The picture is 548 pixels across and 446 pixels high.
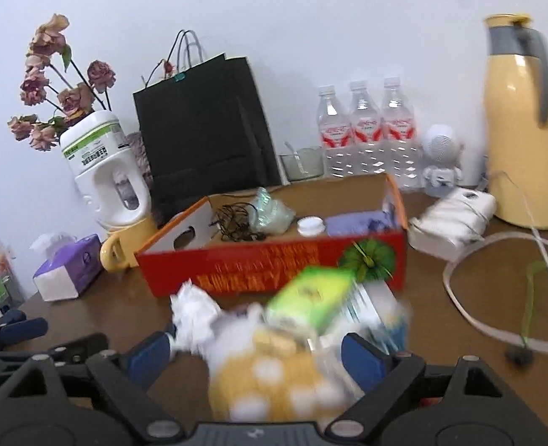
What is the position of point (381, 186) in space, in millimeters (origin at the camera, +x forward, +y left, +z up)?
(483, -173, 62)

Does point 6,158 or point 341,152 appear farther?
point 6,158

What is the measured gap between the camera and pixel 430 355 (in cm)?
21.5

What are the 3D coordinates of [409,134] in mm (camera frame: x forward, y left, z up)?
(519, -245, 165)

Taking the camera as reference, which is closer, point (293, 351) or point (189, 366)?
point (293, 351)

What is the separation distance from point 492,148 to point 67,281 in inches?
28.44

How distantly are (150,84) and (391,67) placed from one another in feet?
1.664

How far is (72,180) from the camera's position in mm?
910

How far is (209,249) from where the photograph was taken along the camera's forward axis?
1.125 feet

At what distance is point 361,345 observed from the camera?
111 millimetres

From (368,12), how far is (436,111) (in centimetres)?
23.3

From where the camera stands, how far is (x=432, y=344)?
22.6 centimetres

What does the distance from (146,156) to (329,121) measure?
413 millimetres

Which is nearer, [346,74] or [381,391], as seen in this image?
[381,391]

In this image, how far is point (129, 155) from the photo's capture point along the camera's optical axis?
0.500 meters

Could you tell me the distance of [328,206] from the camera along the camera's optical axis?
51.8cm

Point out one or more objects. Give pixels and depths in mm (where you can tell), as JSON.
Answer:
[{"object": "purple pouch", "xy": [357, 225]}, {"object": "green carton", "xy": [311, 298], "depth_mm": 227}, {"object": "yellow-and-white soft toy", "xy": [277, 385], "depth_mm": 166}, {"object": "small white cap", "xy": [311, 225], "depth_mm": 480}]

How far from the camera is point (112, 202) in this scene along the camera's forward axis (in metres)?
0.508
